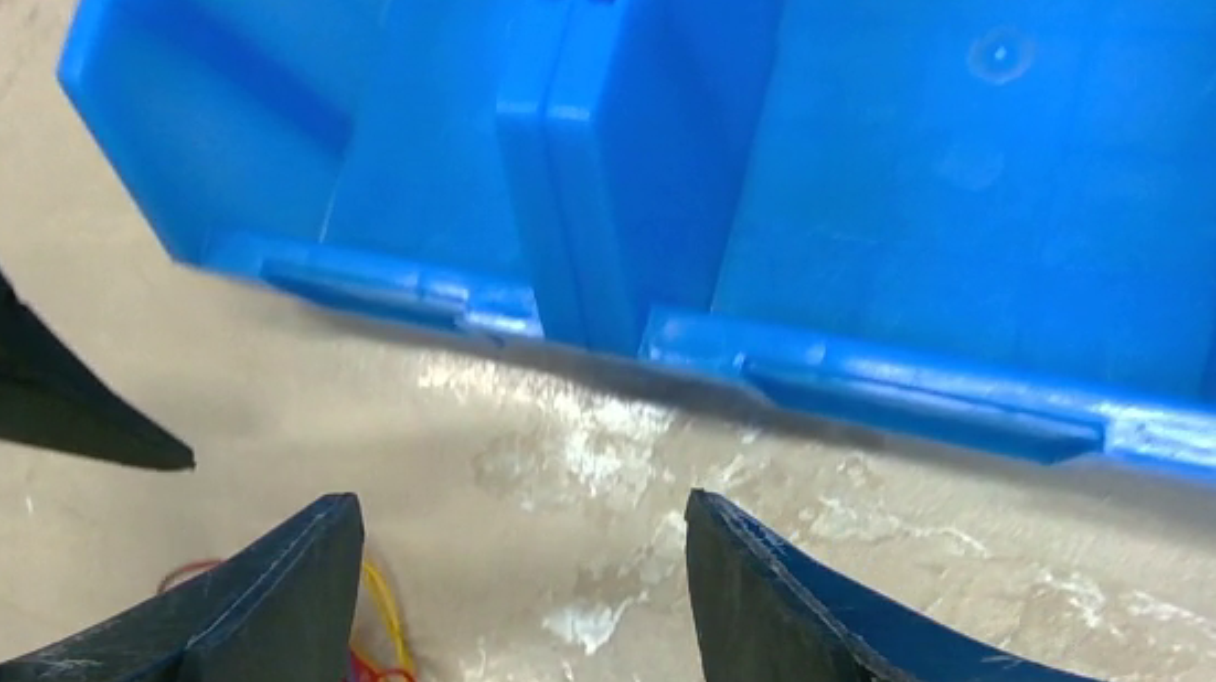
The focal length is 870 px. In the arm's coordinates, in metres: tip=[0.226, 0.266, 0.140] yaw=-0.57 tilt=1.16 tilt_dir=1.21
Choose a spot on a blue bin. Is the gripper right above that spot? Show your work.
Blue bin: pixel (846, 142)
Where the gripper would land: (703, 558)
Gap right in the picture ≈ 0.051 m
Gap up in the picture ≈ 0.119 m
Picture right, in the arm's axes = (cos(yaw), sin(yaw)) = (cos(-0.57), sin(-0.57)) = (0.842, -0.540)
Picture up, in the arm's axes = (-sin(yaw), cos(yaw)) = (0.540, 0.842)
Move = gap right × picture right + gap up × picture up = 0.051 × (0.842, -0.540) + 0.119 × (0.540, 0.842) = (0.107, 0.073) m
Target = tip + move = (0.226, 0.266) + (0.107, 0.073) = (0.333, 0.339) m
Distance to move = √(0.107² + 0.073²) = 0.130 m
Lined up (within 0.02 m)? 0.130 ≥ 0.02, so no
